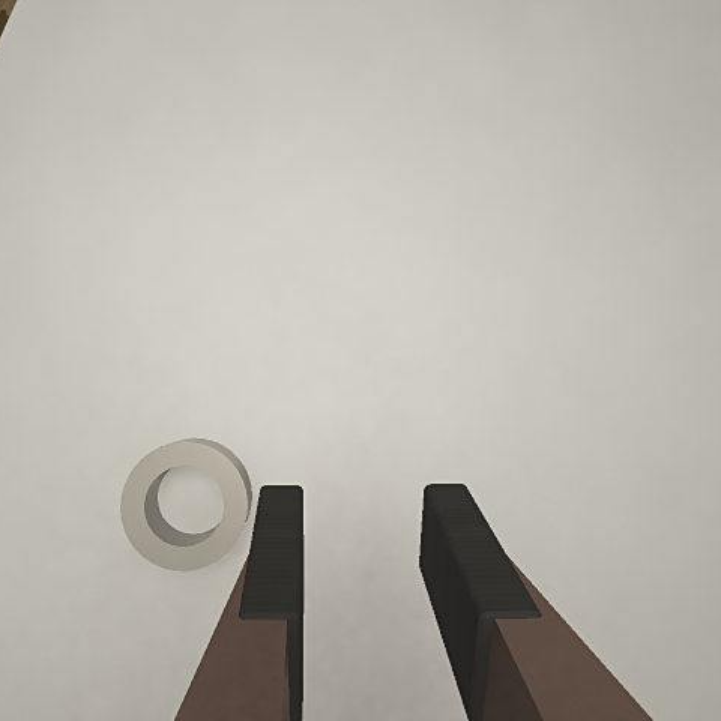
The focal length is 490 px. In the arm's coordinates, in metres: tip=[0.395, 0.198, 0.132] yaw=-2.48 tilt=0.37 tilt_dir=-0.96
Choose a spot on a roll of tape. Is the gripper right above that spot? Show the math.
Roll of tape: at (155, 526)
Going straight down, the gripper lands at: (326, 454)
Error right in the picture ≈ -0.072 m
Error up in the picture ≈ -0.028 m
Picture right, in the arm's axes = (cos(yaw), sin(yaw)) = (cos(-2.48), sin(-2.48)) = (-0.789, -0.614)
Picture up, in the arm's axes = (-sin(yaw), cos(yaw)) = (0.614, -0.789)
Move = error right * picture right + error up * picture up = -0.072 * (-0.789, -0.614) + (-0.028) * (0.614, -0.789) = (0.040, 0.066) m
Goal = tip + move = (0.395, 0.198) + (0.040, 0.066) = (0.435, 0.264) m
Distance to move = sqrt(0.040^2 + 0.066^2) = 0.077 m
Lined up (within 0.02 m)? 0.077 >= 0.02, so no
